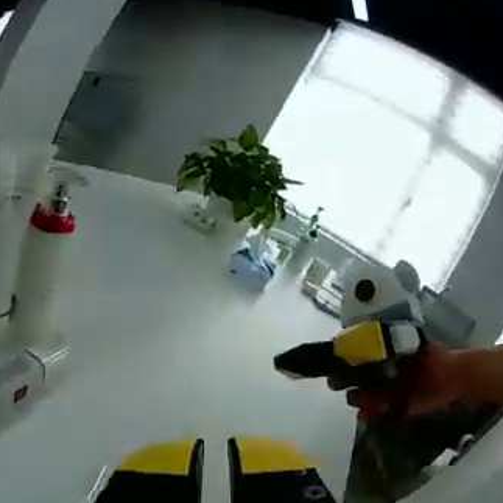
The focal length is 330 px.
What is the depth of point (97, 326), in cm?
36.9
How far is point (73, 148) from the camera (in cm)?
306.3
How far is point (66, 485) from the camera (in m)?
0.186
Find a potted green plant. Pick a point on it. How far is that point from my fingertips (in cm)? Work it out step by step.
Where the fingertips would meet: at (204, 414), depth ≈ 12.4 cm
Potted green plant: at (239, 173), depth ≈ 98.3 cm
Ahead = object depth − fingertip depth = 98.3 − 12.4 = 85.9 cm
Right of the fingertips ≈ 9.0 cm
Down from the fingertips ≈ -40.7 cm
Total distance = √(ahead² + right² + down²) = √(85.9² + 9.0² + (-40.7)²) = 95.5 cm
